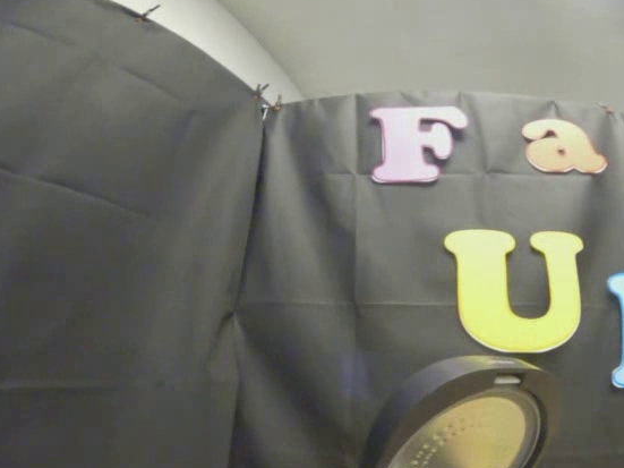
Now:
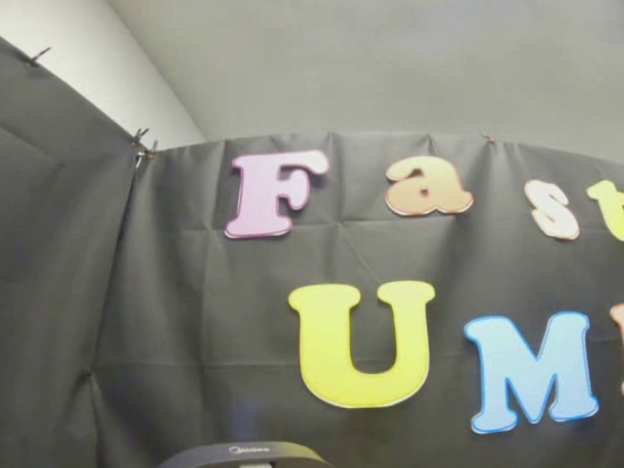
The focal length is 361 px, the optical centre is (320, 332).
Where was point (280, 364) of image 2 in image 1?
[437, 305]
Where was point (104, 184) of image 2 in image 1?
[236, 130]
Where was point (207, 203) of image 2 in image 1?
[349, 150]
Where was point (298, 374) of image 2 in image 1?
[456, 315]
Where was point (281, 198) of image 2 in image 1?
[426, 148]
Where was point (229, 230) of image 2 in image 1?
[376, 175]
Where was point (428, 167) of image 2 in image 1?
[560, 129]
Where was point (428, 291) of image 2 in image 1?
[577, 243]
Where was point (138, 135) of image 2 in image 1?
[259, 89]
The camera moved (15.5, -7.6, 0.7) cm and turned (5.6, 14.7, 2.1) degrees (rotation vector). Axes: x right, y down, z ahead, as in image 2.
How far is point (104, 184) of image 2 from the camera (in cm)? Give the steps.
Match in image 1: (236, 130)
Lens distortion: too large to triangulate
Depth by eye: about 88.5 cm
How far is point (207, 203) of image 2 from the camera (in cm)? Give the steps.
Match in image 1: (349, 150)
Lens distortion: too large to triangulate
Depth by eye: about 96.2 cm
